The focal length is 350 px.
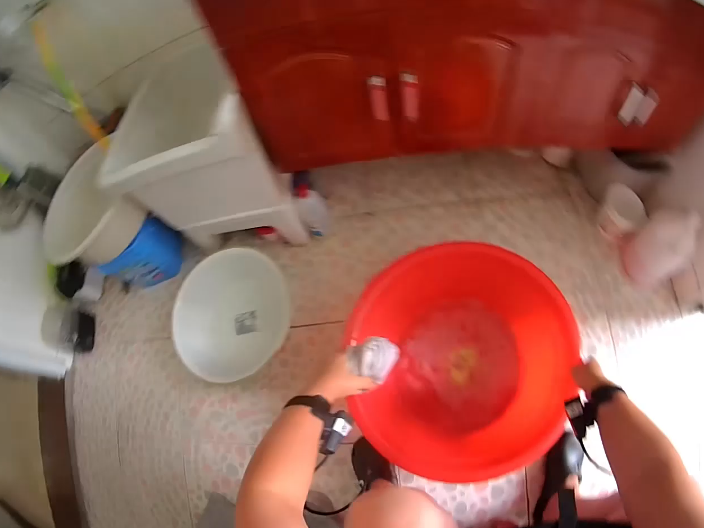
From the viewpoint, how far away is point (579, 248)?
31.97 inches

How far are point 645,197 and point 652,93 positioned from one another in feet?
1.429

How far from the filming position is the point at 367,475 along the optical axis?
0.662m

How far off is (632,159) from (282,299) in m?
1.010

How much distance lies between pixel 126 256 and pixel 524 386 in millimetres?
1076

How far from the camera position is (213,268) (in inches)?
33.76

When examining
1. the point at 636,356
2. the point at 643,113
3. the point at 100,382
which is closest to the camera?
the point at 643,113

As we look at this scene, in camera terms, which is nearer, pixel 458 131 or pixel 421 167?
pixel 458 131

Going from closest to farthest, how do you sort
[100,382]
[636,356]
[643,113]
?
[643,113], [636,356], [100,382]

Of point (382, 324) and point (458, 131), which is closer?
point (458, 131)

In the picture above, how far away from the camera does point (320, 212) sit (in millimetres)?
849

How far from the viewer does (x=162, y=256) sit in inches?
36.52

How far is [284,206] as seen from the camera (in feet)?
2.643

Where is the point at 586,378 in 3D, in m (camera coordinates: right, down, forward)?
(0.400, 0.192, 0.468)

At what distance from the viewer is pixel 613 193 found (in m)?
0.765

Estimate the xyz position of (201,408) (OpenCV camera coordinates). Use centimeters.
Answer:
(-42.6, 38.8, 82.8)

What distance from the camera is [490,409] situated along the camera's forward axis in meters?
0.698

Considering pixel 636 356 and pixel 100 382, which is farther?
pixel 100 382

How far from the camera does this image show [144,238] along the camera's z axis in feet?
2.693

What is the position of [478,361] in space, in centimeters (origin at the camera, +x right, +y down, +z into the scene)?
(29.3, 22.6, 74.1)

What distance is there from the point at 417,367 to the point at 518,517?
46.2 centimetres

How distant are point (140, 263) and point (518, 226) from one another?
3.553 ft

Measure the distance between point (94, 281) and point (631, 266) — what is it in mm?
1759
